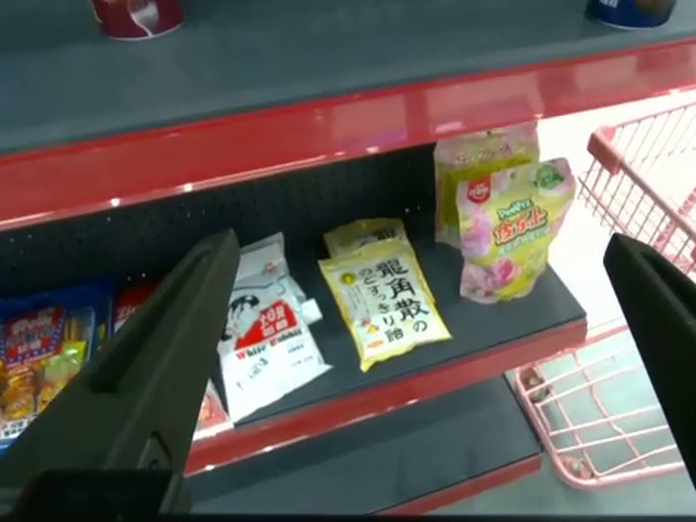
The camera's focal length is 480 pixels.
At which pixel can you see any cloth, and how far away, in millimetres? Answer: I can't see the cloth here.
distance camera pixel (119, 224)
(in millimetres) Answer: About 681 mm.
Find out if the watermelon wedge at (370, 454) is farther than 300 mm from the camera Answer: This image doesn't seem to have a watermelon wedge in it.
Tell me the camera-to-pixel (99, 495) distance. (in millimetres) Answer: Somewhere near 64 mm.
